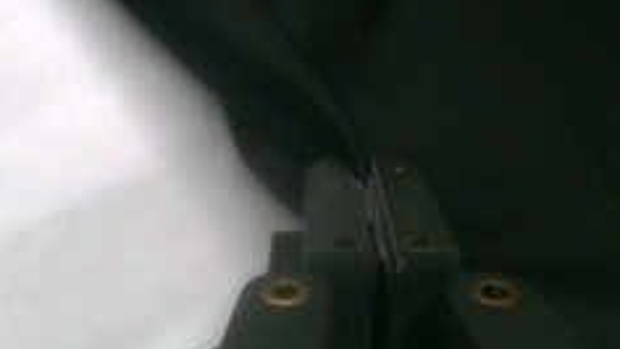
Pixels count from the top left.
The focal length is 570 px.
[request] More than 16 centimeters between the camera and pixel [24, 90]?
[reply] No.
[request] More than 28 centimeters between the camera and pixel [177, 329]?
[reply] No.
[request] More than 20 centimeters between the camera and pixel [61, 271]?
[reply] No.
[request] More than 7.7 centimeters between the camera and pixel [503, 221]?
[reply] Yes.
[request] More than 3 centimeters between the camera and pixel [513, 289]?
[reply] Yes.
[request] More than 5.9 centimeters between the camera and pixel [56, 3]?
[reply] Yes.
